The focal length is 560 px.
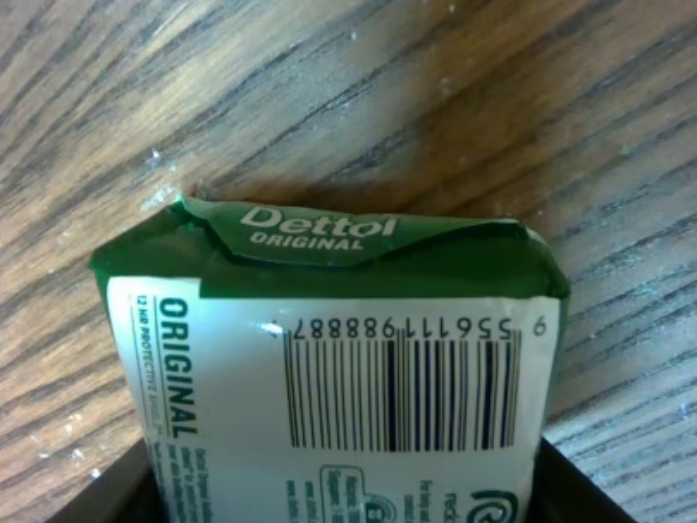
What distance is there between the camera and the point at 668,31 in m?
0.067

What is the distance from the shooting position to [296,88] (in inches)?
3.05

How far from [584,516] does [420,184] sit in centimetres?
4.6

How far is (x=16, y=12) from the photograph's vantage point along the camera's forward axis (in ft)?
0.260

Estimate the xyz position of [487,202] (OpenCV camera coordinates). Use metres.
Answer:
(0.020, -0.009, 0.080)

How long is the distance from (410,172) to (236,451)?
0.044m

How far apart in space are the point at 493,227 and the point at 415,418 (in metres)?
0.028

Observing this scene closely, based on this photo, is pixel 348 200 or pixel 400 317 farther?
pixel 348 200

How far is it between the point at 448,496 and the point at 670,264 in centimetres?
4.6

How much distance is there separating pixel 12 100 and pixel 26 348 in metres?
0.048

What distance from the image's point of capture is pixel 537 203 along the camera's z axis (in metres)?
0.079

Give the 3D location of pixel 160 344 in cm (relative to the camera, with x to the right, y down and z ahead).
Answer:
(-2.0, 0.9, 6.1)

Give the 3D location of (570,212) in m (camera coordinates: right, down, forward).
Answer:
(0.031, -0.007, 0.079)

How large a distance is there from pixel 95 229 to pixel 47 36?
31mm

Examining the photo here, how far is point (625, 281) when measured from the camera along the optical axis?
82 mm

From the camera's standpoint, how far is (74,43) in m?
0.080

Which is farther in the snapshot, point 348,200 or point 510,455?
point 348,200

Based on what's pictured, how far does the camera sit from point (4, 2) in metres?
0.079

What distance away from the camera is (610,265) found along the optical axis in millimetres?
81

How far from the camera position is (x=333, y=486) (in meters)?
0.065
